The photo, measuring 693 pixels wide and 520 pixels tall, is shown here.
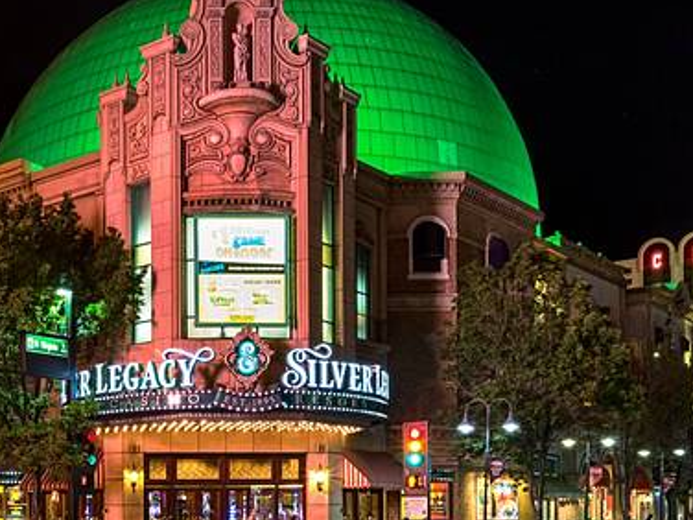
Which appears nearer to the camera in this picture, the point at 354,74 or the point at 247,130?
the point at 247,130

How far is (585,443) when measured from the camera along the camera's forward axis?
237ft

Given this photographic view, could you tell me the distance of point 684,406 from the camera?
73423 mm

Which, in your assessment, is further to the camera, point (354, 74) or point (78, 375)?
point (354, 74)

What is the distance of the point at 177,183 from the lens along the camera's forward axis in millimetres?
54581

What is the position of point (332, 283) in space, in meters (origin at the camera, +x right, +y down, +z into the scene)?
(-0.56, 0.92, 57.10)

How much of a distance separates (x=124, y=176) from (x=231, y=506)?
1375cm

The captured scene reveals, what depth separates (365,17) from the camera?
71.8 meters

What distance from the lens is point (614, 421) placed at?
6366cm

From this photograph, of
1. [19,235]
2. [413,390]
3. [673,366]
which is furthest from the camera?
[673,366]

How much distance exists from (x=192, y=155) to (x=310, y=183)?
15.4 feet

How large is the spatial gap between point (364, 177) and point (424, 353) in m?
8.26

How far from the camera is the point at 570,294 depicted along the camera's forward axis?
57653mm

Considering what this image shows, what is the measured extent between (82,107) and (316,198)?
19.8m

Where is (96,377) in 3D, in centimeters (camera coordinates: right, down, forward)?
(-954, 448, 5421)

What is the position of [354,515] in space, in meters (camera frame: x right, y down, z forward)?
(0.33, 10.47, 58.86)

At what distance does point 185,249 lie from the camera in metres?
54.3

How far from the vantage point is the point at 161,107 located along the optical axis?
55675 mm

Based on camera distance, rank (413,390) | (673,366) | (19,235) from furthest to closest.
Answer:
(673,366)
(413,390)
(19,235)

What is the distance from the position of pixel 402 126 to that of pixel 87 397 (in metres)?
22.6

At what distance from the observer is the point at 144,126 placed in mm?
56502

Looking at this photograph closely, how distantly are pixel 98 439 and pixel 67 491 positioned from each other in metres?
2.55
